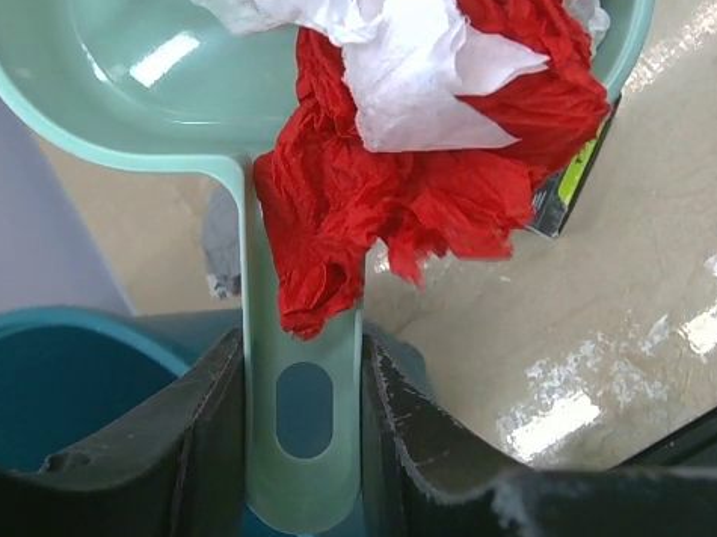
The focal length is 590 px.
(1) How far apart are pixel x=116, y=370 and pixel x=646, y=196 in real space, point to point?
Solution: The distance is about 35.8 cm.
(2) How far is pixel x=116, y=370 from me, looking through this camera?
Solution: 35.2 cm.
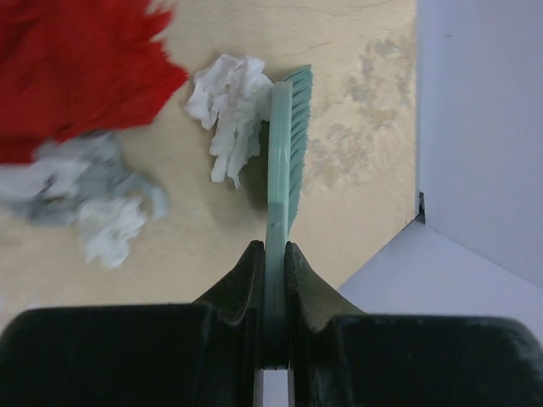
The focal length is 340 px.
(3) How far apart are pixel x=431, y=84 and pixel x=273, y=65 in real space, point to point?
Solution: The distance is about 19.9 cm.
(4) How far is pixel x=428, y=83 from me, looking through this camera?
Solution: 33.3 cm.
